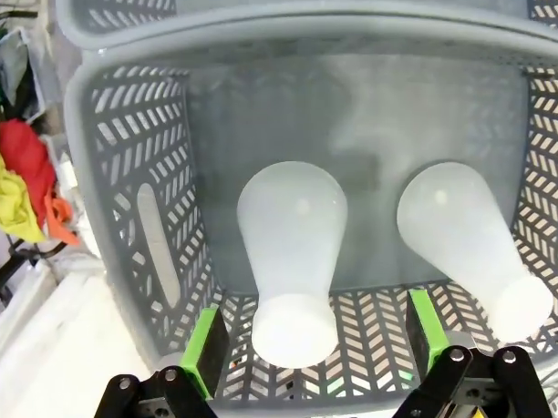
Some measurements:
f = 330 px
[request] Q: distance between point (139,291) and the white conical flask near (291,265)? (Unit: metres)
[reply] 0.083m
[request] quick q: point (456,163) farther from cam than the white conical flask near (291,265)? (Y/N)
[reply] Y
[request] If I'm looking through this camera, how far away is point (423,296)? (Unit: metres)
[reply] 0.124m
[request] For this image, determine the depth of point (29,33). (Unit: metres)
[reply] 0.885m
[request] Give me the depth of point (120,154). (Unit: metres)
[reply] 0.152m
